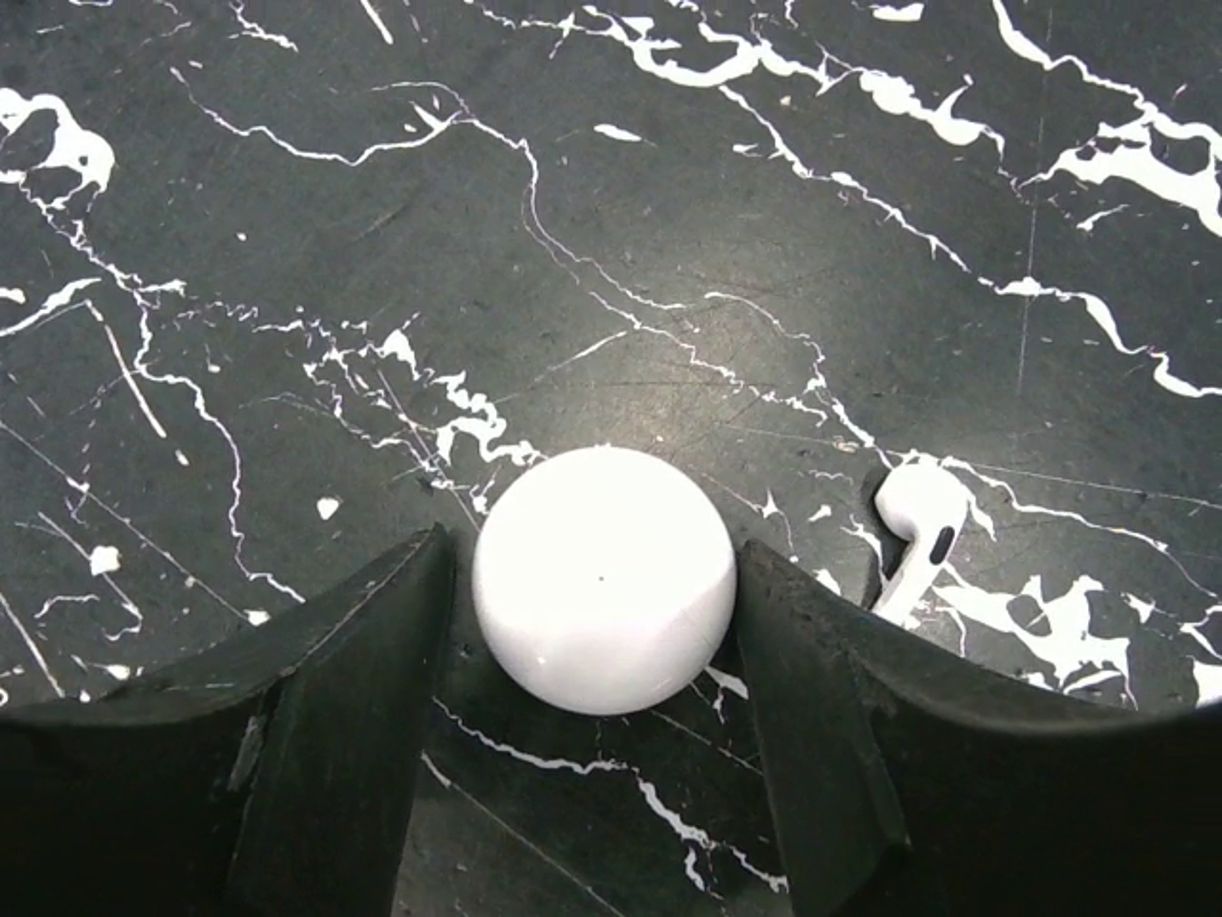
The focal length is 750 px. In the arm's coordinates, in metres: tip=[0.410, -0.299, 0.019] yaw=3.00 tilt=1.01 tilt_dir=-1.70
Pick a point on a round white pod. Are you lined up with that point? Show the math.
Round white pod: pixel (604, 577)
Going straight down, the gripper lands at: (587, 558)
Error right in the image ≈ 0.003 m
Error up in the image ≈ -0.004 m
Image right, in the arm's axes = (cos(yaw), sin(yaw)) = (cos(3.00), sin(3.00)) = (-0.990, 0.141)
Image up, in the arm's axes = (-sin(yaw), cos(yaw)) = (-0.141, -0.990)
Move = error right * image right + error up * image up = 0.003 * (-0.990, 0.141) + (-0.004) * (-0.141, -0.990) = (-0.002, 0.004) m
Target = tip + move = (0.410, -0.299) + (-0.002, 0.004) = (0.408, -0.295) m
Length of the move = sqrt((-0.002)^2 + 0.004^2) = 0.004 m
Lined up (within 0.02 m)? 0.004 < 0.02, so yes
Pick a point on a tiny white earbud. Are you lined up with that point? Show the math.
Tiny white earbud: pixel (921, 526)
Going straight down, the gripper lands at: (587, 558)
Error right in the image ≈ 0.064 m
Error up in the image ≈ 0.006 m
Image right, in the arm's axes = (cos(yaw), sin(yaw)) = (cos(3.00), sin(3.00)) = (-0.990, 0.141)
Image up, in the arm's axes = (-sin(yaw), cos(yaw)) = (-0.141, -0.990)
Move = error right * image right + error up * image up = 0.064 * (-0.990, 0.141) + 0.006 * (-0.141, -0.990) = (-0.064, 0.003) m
Target = tip + move = (0.410, -0.299) + (-0.064, 0.003) = (0.346, -0.296) m
Length of the move = sqrt((-0.064)^2 + 0.003^2) = 0.064 m
Lined up (within 0.02 m)? 0.064 >= 0.02, so no
